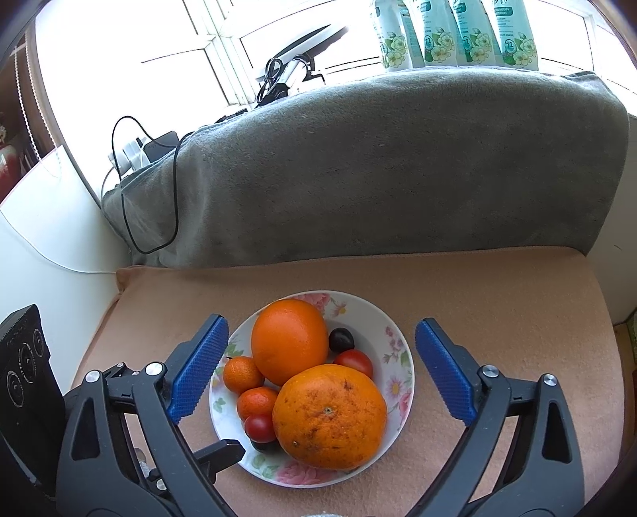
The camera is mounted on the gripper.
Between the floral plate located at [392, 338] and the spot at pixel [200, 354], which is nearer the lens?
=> The spot at pixel [200, 354].
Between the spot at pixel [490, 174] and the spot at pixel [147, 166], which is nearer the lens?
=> The spot at pixel [490, 174].
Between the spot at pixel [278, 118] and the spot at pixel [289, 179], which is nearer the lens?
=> The spot at pixel [278, 118].
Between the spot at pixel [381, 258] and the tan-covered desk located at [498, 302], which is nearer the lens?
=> The tan-covered desk located at [498, 302].
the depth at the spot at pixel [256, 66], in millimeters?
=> 806 millimetres.
